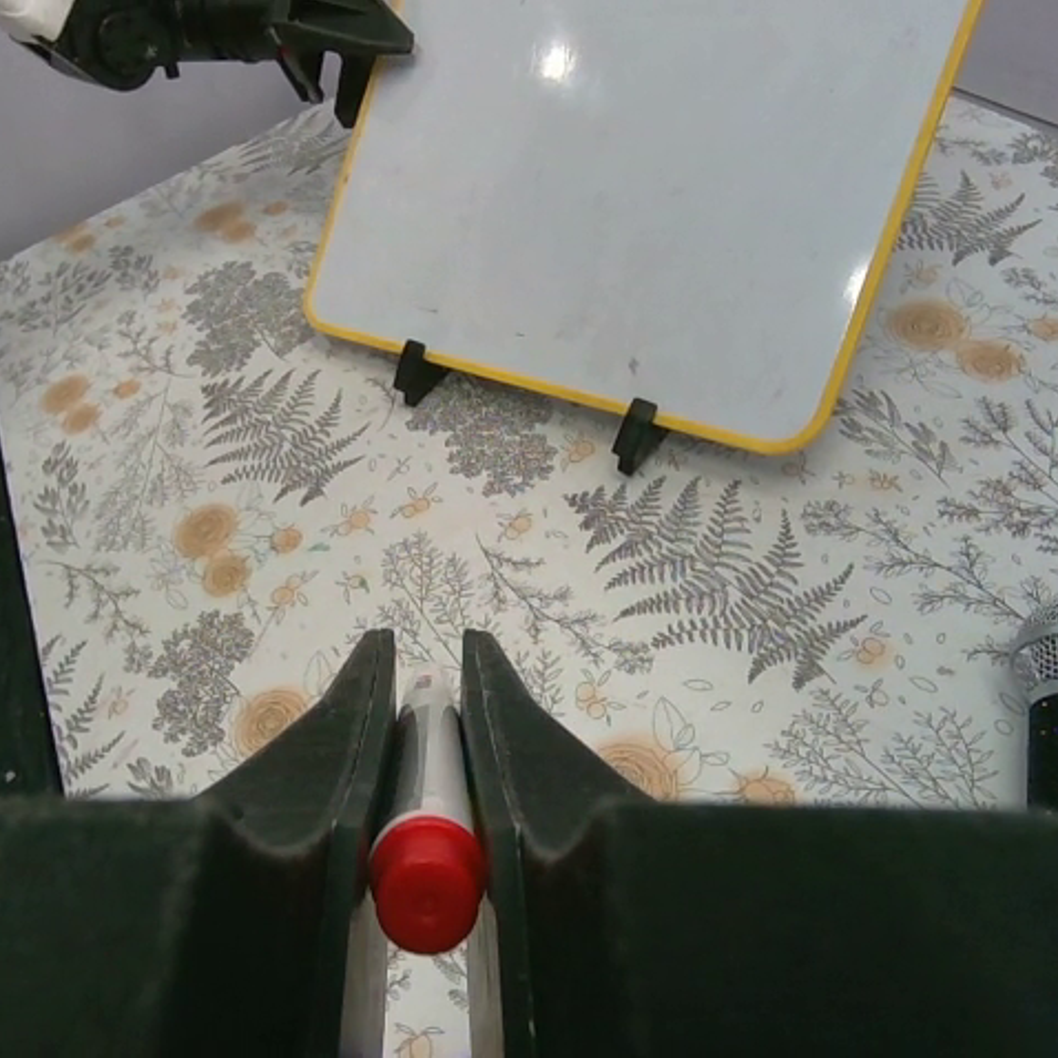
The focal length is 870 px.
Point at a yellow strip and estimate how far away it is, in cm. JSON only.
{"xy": [722, 437], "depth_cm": 42.5}
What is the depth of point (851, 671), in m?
0.369
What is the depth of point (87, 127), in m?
0.803
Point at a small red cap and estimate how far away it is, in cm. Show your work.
Position in the image: (428, 864)
Endpoints: (427, 817), (427, 952)
Size in the image = 952 - 817 = 135 px
True size: about 1.1 cm
Depth = focal length * true size / size in the image = 870 * 1.1 / 135 = 7.1 cm
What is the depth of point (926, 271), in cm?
50.2
